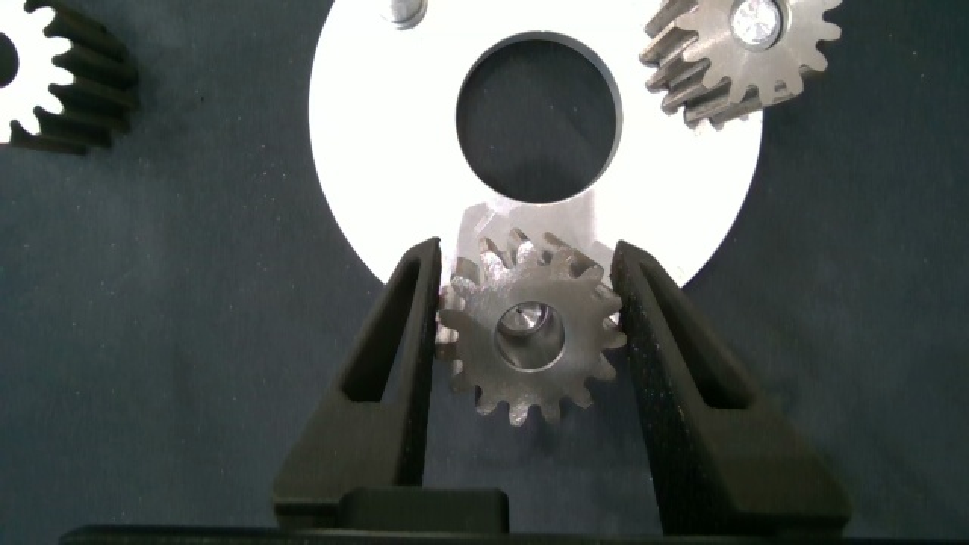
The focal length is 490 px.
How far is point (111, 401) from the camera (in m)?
0.161
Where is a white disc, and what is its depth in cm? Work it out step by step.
Position in the image: (409, 196)
Endpoints: (312, 142), (759, 142)
Apparent size = 759 - 312 = 447 px
Real size ≈ 13.8 cm
Depth = focal length · real size / apparent size = 490 · 13.8 / 447 = 15.1 cm
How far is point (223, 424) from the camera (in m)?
0.163
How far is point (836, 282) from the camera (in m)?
0.167
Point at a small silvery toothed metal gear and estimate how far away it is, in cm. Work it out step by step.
Position in the image: (526, 332)
Endpoints: (506, 402), (558, 240)
Apparent size = √((558 - 506)² + (402 - 240)²) = 170 px
Real size ≈ 3.8 cm
Depth = focal length · real size / apparent size = 490 · 3.8 / 170 = 11.0 cm
